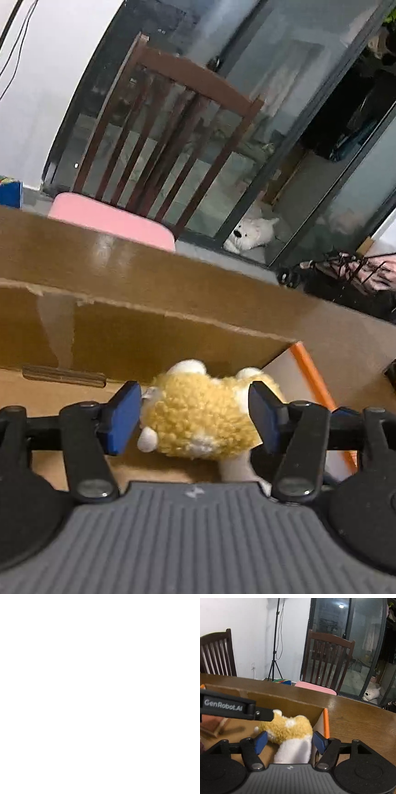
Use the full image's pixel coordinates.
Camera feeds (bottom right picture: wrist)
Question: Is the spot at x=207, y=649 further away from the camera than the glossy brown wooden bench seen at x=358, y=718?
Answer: Yes

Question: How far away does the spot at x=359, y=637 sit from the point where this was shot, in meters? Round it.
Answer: ~1.37 m

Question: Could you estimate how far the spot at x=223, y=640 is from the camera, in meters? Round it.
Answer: ~0.68 m

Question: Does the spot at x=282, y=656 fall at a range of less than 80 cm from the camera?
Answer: No

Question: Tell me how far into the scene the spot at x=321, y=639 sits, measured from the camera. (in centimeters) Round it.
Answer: ~84 cm

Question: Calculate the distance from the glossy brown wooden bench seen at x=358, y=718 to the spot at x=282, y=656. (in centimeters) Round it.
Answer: ~154 cm

